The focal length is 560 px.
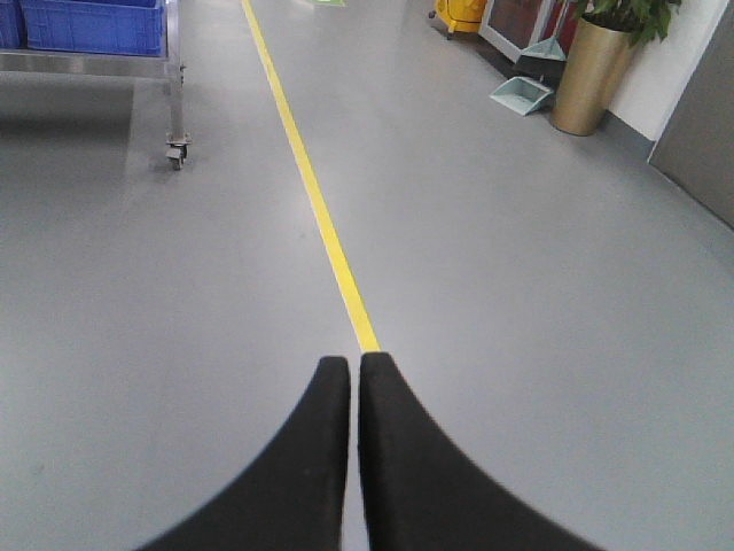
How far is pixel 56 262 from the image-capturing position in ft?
5.254

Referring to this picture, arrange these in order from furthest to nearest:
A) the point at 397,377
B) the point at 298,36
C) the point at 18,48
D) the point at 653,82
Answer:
the point at 298,36
the point at 653,82
the point at 18,48
the point at 397,377

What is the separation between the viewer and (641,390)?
1547 mm

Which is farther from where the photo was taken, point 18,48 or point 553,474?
point 18,48

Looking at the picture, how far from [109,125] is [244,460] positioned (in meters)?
1.603

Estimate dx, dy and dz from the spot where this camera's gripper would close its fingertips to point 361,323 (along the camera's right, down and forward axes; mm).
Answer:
(23, 174, 1466)

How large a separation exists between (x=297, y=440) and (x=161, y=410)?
1.303 meters

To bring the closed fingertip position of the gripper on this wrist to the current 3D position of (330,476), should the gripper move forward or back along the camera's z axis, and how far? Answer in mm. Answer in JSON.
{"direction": "back", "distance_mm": 46}

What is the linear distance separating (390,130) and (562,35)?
1.155 m

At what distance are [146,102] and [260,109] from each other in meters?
0.493

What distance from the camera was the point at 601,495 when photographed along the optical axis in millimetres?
1271

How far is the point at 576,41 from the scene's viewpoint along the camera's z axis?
107.68 inches

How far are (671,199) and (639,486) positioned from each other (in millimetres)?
1593

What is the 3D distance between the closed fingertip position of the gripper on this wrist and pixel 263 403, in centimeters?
126.7

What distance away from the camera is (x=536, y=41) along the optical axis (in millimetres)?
3154

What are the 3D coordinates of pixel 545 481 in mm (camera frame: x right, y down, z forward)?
(430, 518, 1276)

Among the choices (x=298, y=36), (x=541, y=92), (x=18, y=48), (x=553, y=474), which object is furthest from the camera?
(x=298, y=36)

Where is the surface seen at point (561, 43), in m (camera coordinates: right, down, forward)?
(1.103, -1.100, 3.019)

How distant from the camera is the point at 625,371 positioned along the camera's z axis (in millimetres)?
1596

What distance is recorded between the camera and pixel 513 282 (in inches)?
72.38

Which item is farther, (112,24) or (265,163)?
(265,163)

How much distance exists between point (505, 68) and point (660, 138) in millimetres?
1148

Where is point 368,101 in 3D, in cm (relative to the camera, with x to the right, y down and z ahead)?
(7.7, -75.0, 285.3)

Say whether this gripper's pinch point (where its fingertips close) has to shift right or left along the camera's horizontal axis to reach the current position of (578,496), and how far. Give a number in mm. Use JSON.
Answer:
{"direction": "right", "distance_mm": 498}

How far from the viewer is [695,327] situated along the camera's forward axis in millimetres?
1800

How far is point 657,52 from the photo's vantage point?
2.632 meters

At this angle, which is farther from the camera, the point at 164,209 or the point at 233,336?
the point at 164,209
